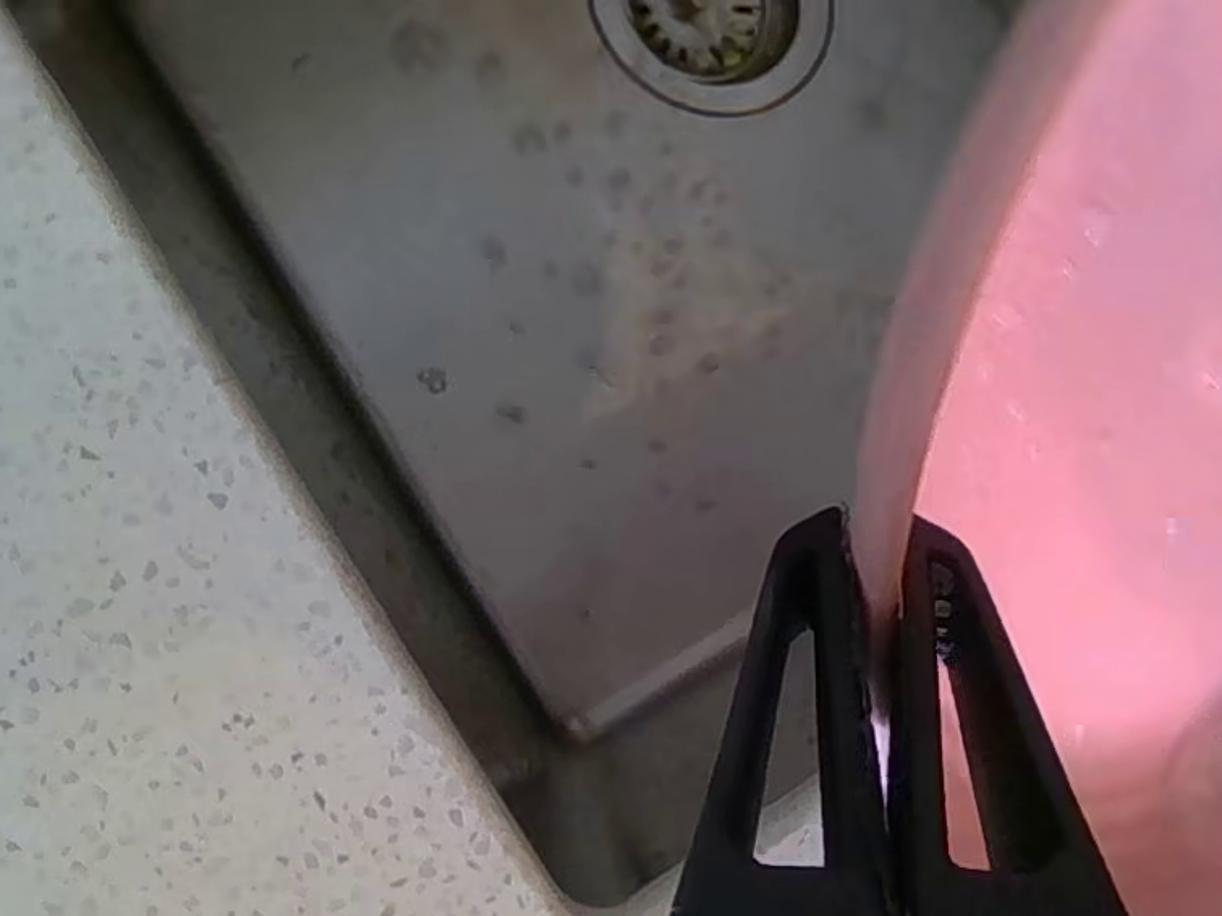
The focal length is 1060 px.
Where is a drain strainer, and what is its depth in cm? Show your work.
Pixel: (721, 54)
Opposite edges: (614, 58), (821, 58)
Size in the image = 821 - 614 = 207 px
Physical size ≈ 10.3 cm
Depth = focal length · physical size / size in the image = 1060 · 10.3 / 207 = 52.7 cm
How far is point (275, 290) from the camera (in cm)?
44.8
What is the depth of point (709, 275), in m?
0.498
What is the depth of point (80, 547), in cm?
23.2
